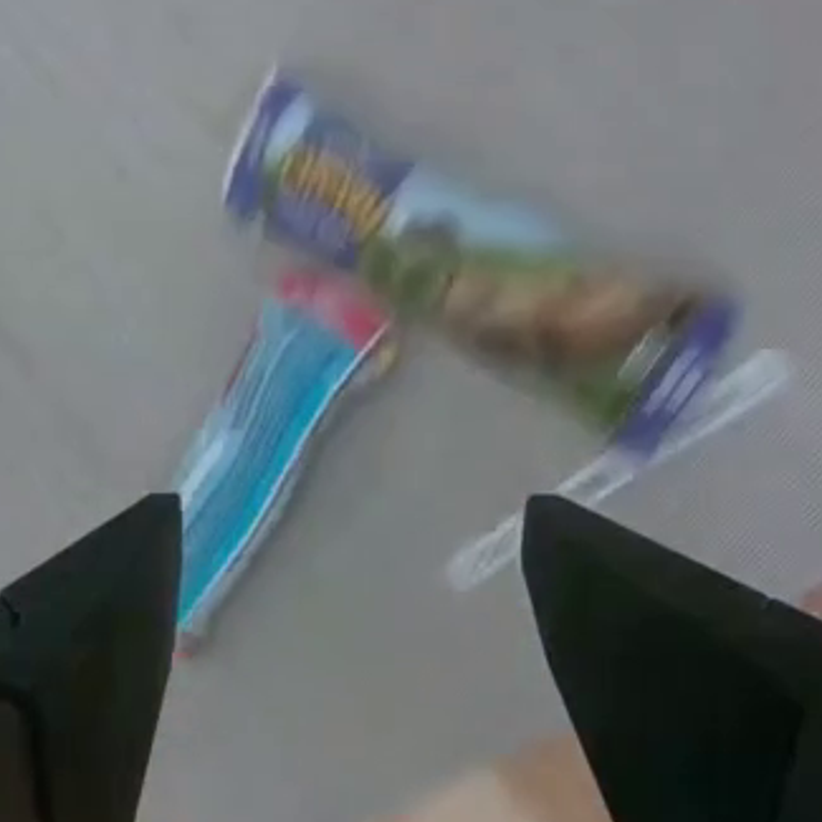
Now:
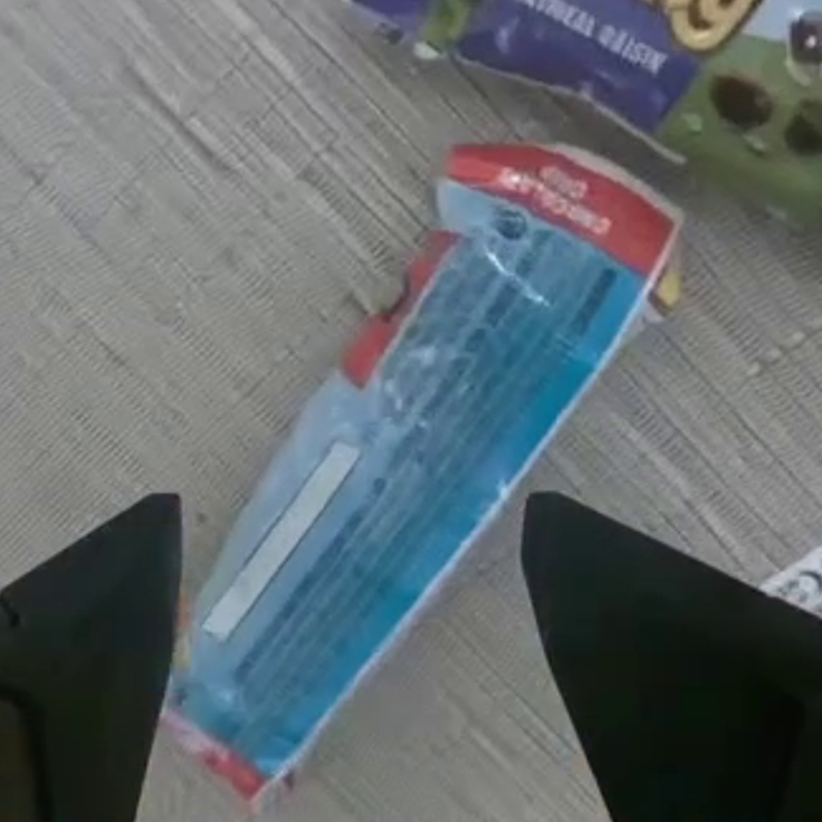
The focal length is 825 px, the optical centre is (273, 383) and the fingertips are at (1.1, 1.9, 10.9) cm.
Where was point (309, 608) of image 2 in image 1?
[210, 513]
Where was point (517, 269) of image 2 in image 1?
[291, 335]
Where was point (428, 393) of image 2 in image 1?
[258, 396]
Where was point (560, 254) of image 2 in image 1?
[315, 332]
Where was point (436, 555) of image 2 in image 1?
[268, 484]
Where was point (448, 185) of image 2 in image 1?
[272, 296]
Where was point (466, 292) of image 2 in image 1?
[270, 344]
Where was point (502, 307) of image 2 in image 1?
[287, 353]
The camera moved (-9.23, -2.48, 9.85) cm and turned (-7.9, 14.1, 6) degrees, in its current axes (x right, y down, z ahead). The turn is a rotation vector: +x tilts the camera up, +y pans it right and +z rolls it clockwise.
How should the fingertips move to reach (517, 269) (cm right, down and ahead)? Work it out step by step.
Match in image 1: (291, 335)
Lens distortion: small
Without the rotation = (291, 335) rotated by (7.9, -14.1, -6) degrees = (72, 225)
Parallax in x = 72 - 517 = -445 px
Pixels from centre = 72 - 273 = -201 px
Depth = (focal length * move right - pixels from centre * move ahead) / parallax = (825 * (-9.23) - (-201) * 9.85) / (-445) = (-7614.75 - (-1979.85)) / (-445) = -5634.9 / (-445) = 12.7 cm
Right of the camera = (x - centre x) * depth / focal length = (517 - 273) * 12.7 / 825 = 3.8 cm
Down from the camera = (y - centre y) * depth / focal length = (269 - 383) * 12.7 / 825 = -1.8 cm
From the fingertips = (right, down, depth) - fingertips = (3.8, -1.8, 12.7) - (1.1, 1.9, 10.9) = (2.7, -3.7, 1.8) cm
If I closed now, would that point be between the fingertips? no
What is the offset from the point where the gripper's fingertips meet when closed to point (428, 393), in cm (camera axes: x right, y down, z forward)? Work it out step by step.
Match in image 1: (258, 396)
Lens distortion: small
Without the rotation = (258, 396) rotated by (7.9, -14.1, -6) degrees = (44, 292)
Parallax in x = 44 - 428 = -384 px
Pixels from centre = 44 - 273 = -229 px
Depth = (focal length * move right - pixels from centre * move ahead) / parallax = (825 * (-9.23) - (-229) * 9.85) / (-384) = (-7614.75 - (-2255.65)) / (-384) = -5359.1 / (-384) = 14.0 cm
Right of the camera = (x - centre x) * depth / focal length = (428 - 273) * 14.0 / 825 = 2.6 cm
Down from the camera = (y - centre y) * depth / focal length = (393 - 383) * 14.0 / 825 = 0.2 cm
From the fingertips = (right, down, depth) - fingertips = (2.6, 0.2, 14.0) - (1.1, 1.9, 10.9) = (1.5, -1.7, 3.1) cm
If I closed now, would that point be between the fingertips? no
